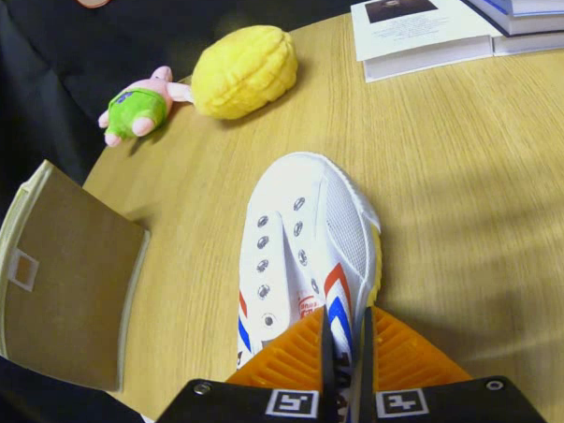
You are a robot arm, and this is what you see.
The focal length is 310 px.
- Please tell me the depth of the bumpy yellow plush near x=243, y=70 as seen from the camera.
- About 34 cm.
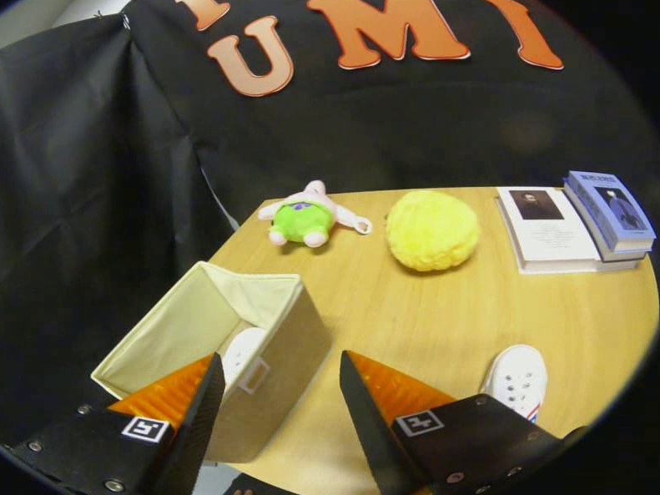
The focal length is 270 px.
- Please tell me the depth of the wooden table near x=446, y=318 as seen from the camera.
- About 38 cm.
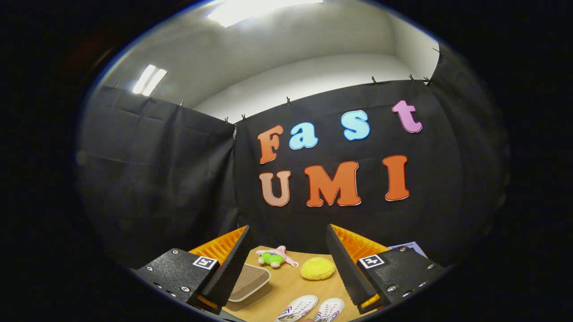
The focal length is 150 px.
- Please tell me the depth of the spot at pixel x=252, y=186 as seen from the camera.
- About 131 cm.
